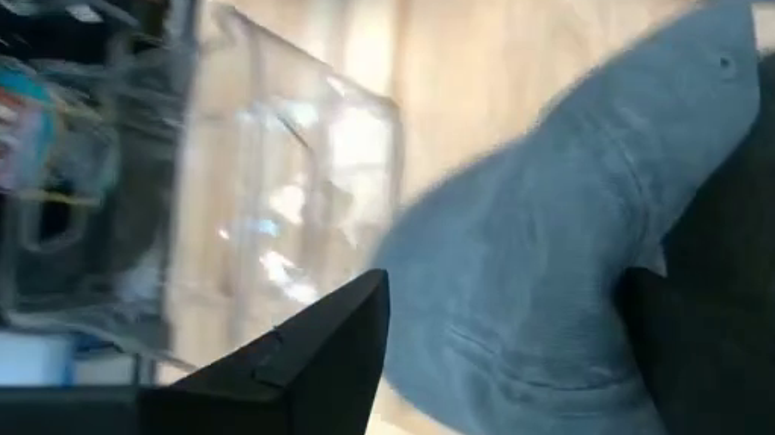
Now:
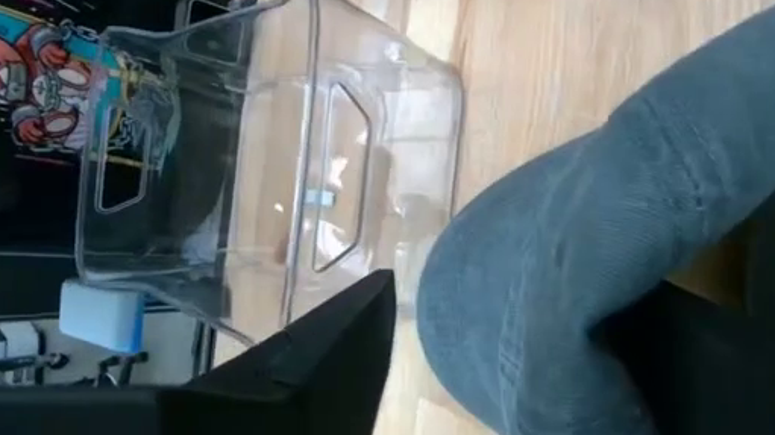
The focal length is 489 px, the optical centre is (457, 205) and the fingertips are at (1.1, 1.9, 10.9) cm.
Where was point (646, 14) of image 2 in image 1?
[558, 52]
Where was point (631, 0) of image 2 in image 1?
[544, 40]
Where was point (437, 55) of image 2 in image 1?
[375, 90]
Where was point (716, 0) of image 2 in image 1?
[612, 39]
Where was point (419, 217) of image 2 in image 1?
[364, 243]
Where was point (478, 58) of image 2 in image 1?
[413, 92]
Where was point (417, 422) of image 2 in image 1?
out of view
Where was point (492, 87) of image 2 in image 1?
[426, 118]
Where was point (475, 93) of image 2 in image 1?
[412, 124]
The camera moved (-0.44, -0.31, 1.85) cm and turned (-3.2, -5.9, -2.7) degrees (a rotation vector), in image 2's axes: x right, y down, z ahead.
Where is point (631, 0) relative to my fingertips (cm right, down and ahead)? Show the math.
In image 1: (544, 40)
Lens distortion: small
Corrected for the turn = (544, 40) rotated by (3.2, 5.9, 2.7) degrees = (608, 10)
Disparity in x = 608 - 631 = -23 px
Pixels from centre = 608 - 457 = 151 px
Depth = (focal length · move right - pixels from centre · move ahead) / disparity = (489 · (-0.44) - 151 · 1.85) / (-23) = (-215.16 - 279.35) / (-23) = -494.51 / (-23) = 21.5 cm
Right of the camera = (x - centre x) · depth / focal length = (631 - 457) · 21.5 / 489 = 7.7 cm
Down from the camera = (y - centre y) · depth / focal length = (0 - 205) · 21.5 / 489 = -9.0 cm
Offset = (right, down, depth) - fingertips = (7.7, -9.0, 21.5) - (1.1, 1.9, 10.9) = (6.6, -10.9, 10.6) cm
If I closed now, would that point be between the fingertips? no
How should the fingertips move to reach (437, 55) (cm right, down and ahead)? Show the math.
In image 1: (375, 90)
Lens distortion: small
Corrected for the turn = (375, 90) rotated by (3.2, 5.9, 2.7) degrees = (431, 60)
Disparity in x = 431 - 437 = -6 px, too small to triangulate
Depth ≈ 28.5 cm
Right of the camera = (x - centre x) · depth / focal length = (437 - 457) · 28.5 / 489 = -1.2 cm
Down from the camera = (y - centre y) · depth / focal length = (55 - 205) · 28.5 / 489 = -8.7 cm
Offset = (right, down, depth) - fingertips = (-1.2, -8.7, 28.5) - (1.1, 1.9, 10.9) = (-2.3, -10.6, 17.6) cm
If I closed now, would that point be between the fingertips? no
